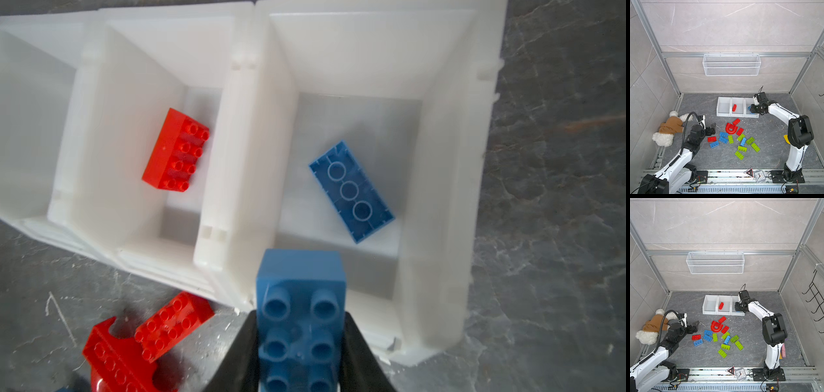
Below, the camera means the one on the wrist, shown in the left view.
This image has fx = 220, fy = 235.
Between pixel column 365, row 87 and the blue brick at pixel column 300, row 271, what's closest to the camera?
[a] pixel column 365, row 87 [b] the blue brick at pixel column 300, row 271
[b]
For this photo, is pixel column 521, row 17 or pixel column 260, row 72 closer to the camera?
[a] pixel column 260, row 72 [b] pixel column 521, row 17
[a]
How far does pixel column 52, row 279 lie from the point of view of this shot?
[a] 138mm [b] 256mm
[b]
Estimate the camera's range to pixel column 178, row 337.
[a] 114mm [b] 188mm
[b]
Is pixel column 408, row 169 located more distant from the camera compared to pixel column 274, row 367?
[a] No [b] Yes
[b]
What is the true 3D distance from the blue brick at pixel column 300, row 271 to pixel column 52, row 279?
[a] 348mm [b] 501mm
[a]
